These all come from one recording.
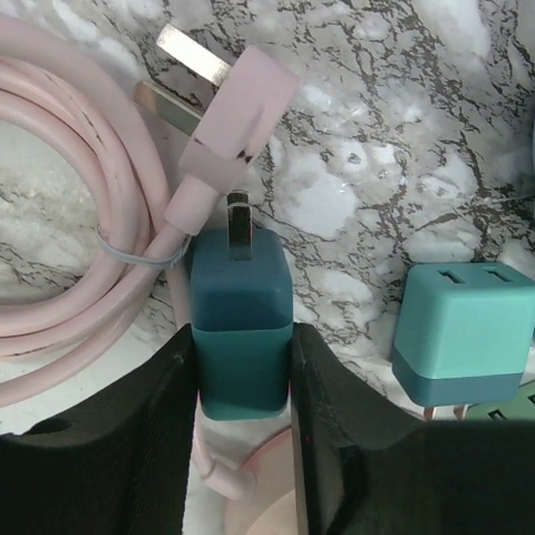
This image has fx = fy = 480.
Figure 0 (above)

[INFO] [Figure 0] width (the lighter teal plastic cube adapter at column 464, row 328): 44 millimeters.
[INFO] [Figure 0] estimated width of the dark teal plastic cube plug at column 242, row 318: 26 millimeters.
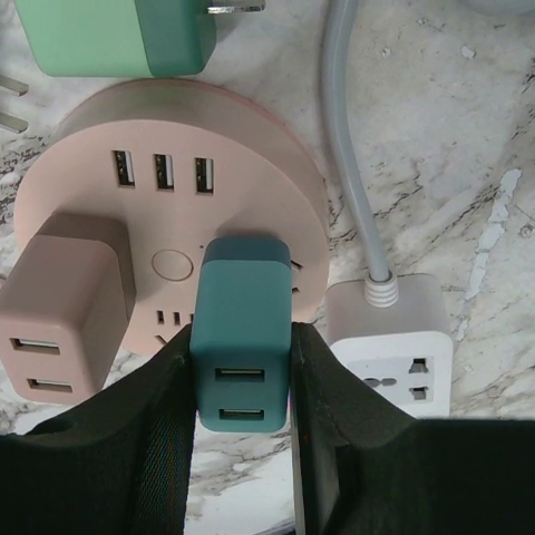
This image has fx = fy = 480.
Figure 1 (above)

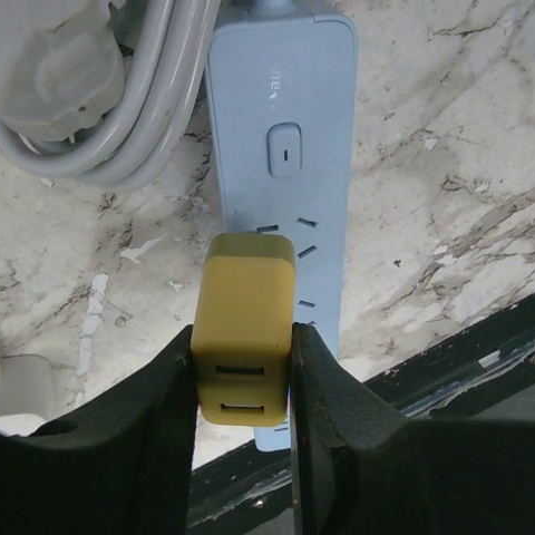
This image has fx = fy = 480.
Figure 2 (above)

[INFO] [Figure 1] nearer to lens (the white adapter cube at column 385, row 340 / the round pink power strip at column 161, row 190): The round pink power strip.
